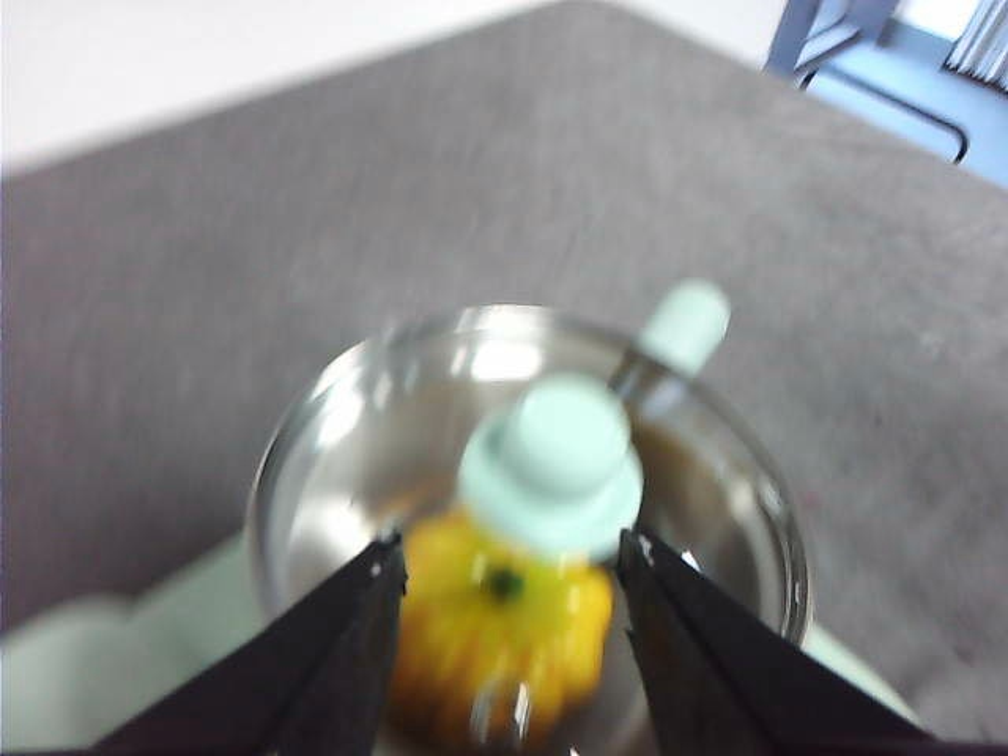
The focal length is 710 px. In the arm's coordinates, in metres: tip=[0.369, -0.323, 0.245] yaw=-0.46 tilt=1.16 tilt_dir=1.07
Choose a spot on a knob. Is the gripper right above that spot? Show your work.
Knob: pixel (552, 463)
Where the gripper would land: (486, 748)
Error right in the image: about 0.010 m
Error up in the image: about 0.040 m
Image right, in the arm's axes = (cos(yaw), sin(yaw)) = (cos(-0.46), sin(-0.46)) = (0.896, -0.444)
Image up, in the arm's axes = (-sin(yaw), cos(yaw)) = (0.444, 0.896)
Move = error right * image right + error up * image up = 0.010 * (0.896, -0.444) + 0.040 * (0.444, 0.896) = (0.027, 0.031) m
New position = tip + move = (0.369, -0.323) + (0.027, 0.031) = (0.396, -0.292) m
Distance to move = sqrt(0.027^2 + 0.031^2) = 0.041 m
Lined up (within 0.02 m)? 0.041 >= 0.02, so no
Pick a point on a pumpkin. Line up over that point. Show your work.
Pumpkin: pixel (474, 632)
Where the gripper would land: (486, 748)
Error right in the image: about -0.004 m
Error up in the image: about 0.028 m
Image right, in the arm's axes = (cos(yaw), sin(yaw)) = (cos(-0.46), sin(-0.46)) = (0.896, -0.444)
Image up, in the arm's axes = (-sin(yaw), cos(yaw)) = (0.444, 0.896)
Move = error right * image right + error up * image up = -0.004 * (0.896, -0.444) + 0.028 * (0.444, 0.896) = (0.009, 0.027) m
New position = tip + move = (0.369, -0.323) + (0.009, 0.027) = (0.378, -0.296) m
Distance to move = sqrt(0.009^2 + 0.027^2) = 0.028 m
Lined up to begin with (within 0.02 m)? 0.028 >= 0.02, so no
